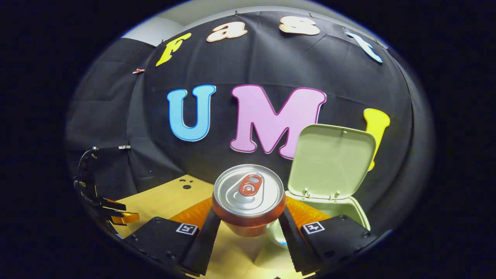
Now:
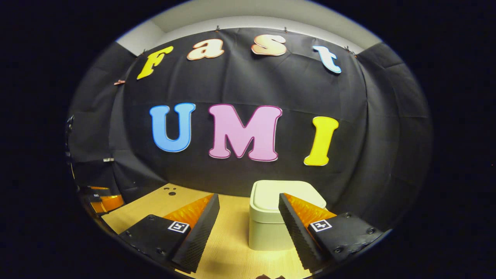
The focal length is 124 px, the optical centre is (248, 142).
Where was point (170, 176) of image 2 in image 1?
[188, 167]
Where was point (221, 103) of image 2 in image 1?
[247, 84]
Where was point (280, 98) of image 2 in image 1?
[322, 80]
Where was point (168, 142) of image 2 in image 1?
[185, 129]
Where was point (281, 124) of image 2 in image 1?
[325, 113]
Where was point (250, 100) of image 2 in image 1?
[284, 81]
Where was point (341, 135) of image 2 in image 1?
[391, 136]
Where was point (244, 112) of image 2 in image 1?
[276, 96]
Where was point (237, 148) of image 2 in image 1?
[265, 142]
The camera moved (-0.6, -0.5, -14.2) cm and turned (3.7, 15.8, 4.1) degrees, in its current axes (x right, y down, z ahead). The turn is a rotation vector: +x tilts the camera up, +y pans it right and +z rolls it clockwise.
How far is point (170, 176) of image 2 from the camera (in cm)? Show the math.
In image 1: (188, 167)
Lens distortion: too large to triangulate
Depth by eye ≈ 71.6 cm
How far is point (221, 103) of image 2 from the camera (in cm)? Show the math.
In image 1: (247, 84)
Lens distortion: too large to triangulate
Depth by eye ≈ 56.6 cm
